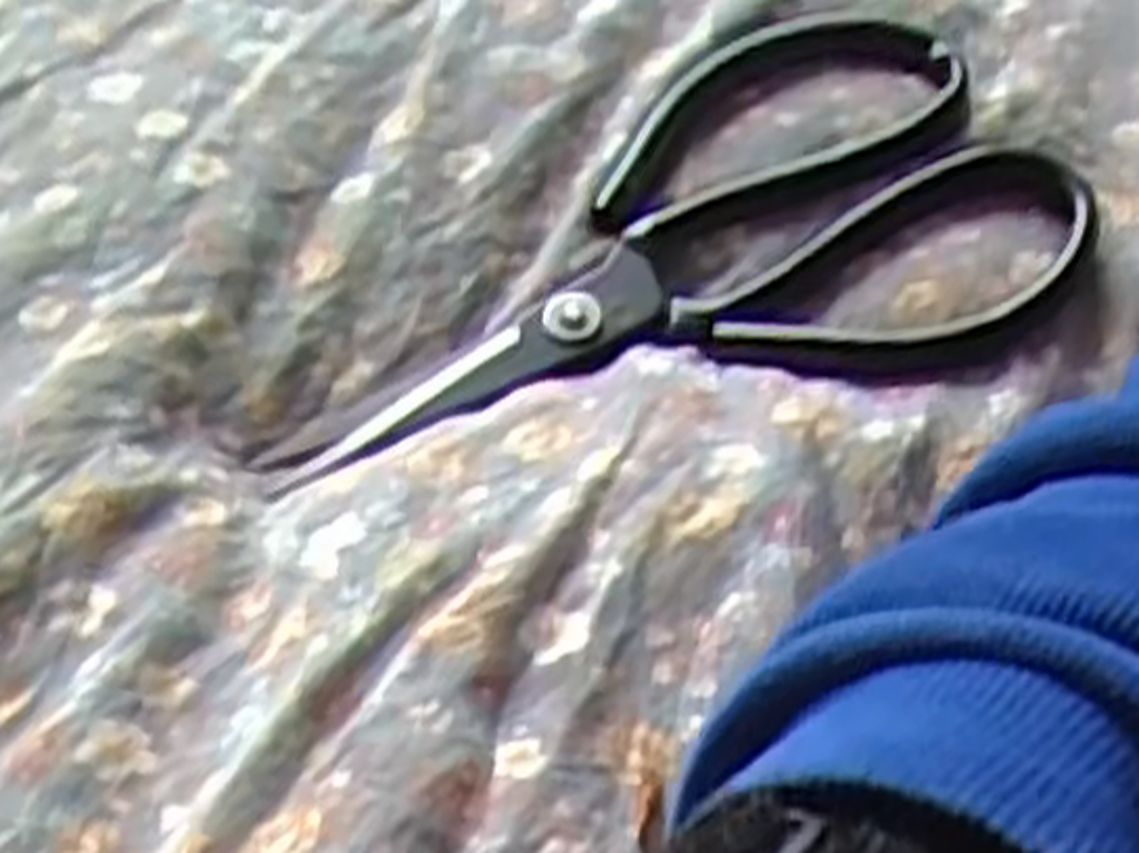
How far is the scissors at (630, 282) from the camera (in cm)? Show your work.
Edges: (280, 454), (1044, 307)
Real span across the view ≈ 16.2 cm
Span in the image = √((1044 − 280)² + (454 − 307)²) = 778 px
Focal length ≈ 1650 px
Depth = focal length × real span / span in the image = 1650 × 16.2 / 778 = 34.4 cm
